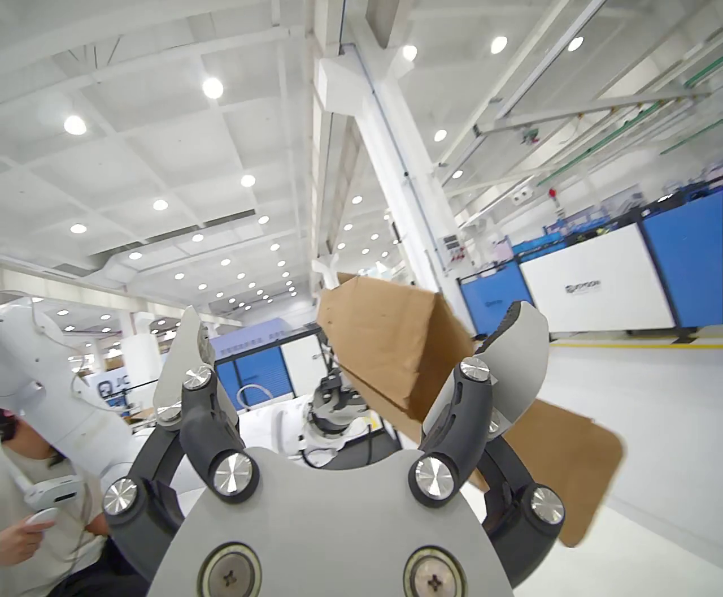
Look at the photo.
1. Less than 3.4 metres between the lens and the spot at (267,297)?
no
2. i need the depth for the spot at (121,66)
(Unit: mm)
Looks like 2335 millimetres.
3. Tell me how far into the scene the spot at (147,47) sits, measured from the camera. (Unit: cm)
The camera is 230.6 centimetres from the spot at (147,47).
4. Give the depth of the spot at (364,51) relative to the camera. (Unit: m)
Roughly 2.585 metres.
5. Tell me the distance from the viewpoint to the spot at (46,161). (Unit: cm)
The spot at (46,161) sits about 277.4 centimetres away.
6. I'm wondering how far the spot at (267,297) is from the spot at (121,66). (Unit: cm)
The distance is about 515.9 centimetres.
